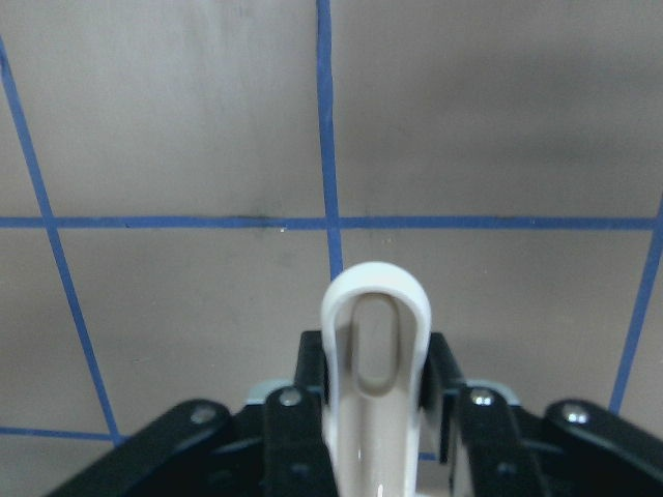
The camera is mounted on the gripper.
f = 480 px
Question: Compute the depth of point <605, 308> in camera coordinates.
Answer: Roughly 35.5 cm.

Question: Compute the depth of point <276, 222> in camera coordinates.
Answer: Roughly 35.4 cm.

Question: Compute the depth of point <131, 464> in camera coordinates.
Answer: Roughly 8.6 cm.

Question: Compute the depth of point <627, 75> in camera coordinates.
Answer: Roughly 29.3 cm.

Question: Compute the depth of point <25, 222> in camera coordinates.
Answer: Roughly 37.9 cm.

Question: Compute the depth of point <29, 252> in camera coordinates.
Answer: Roughly 38.9 cm.

